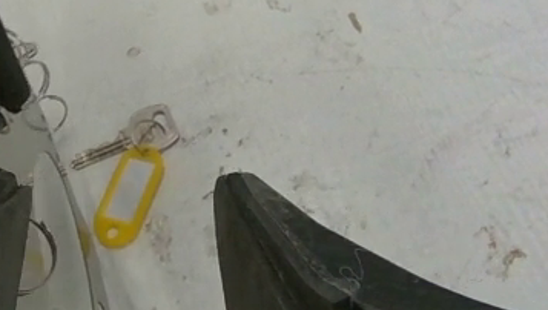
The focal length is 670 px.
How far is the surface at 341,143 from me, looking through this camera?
0.305 metres
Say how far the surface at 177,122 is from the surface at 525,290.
0.156 metres
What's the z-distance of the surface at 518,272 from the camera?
0.277 metres
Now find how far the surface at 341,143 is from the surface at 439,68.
0.058 metres
